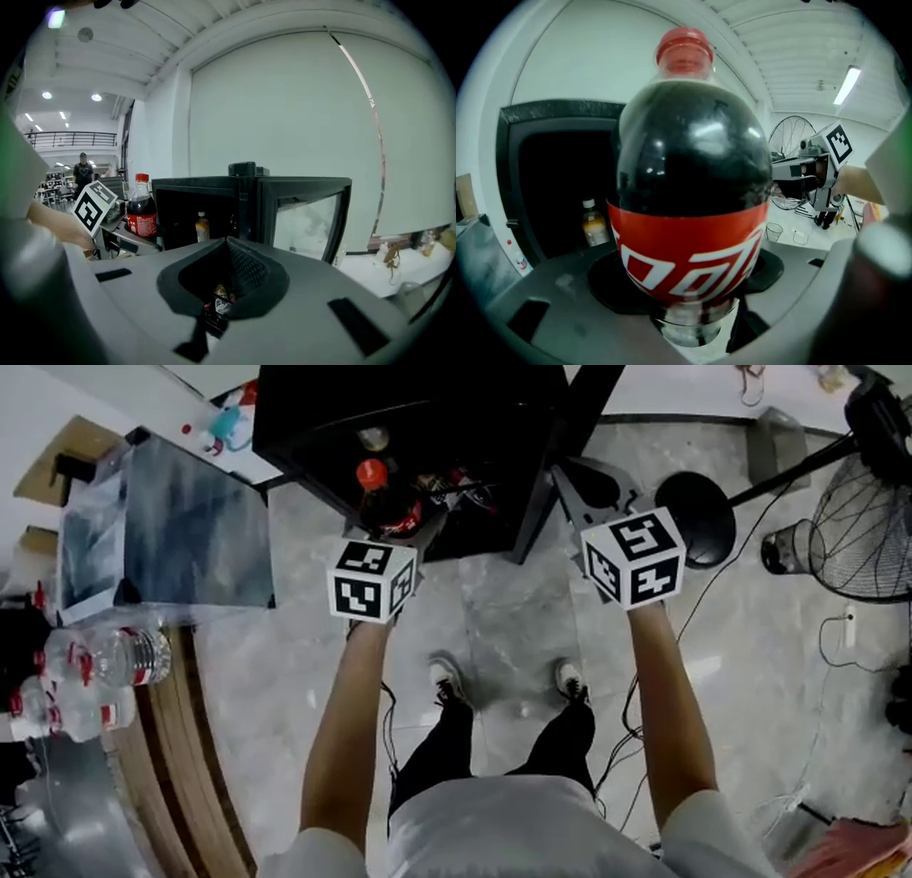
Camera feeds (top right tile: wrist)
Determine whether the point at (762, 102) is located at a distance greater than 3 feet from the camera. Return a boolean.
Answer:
True
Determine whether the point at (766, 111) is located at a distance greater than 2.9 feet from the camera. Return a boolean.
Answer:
True
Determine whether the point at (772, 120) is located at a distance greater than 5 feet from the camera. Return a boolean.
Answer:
True
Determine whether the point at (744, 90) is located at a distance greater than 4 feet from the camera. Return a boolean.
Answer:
True
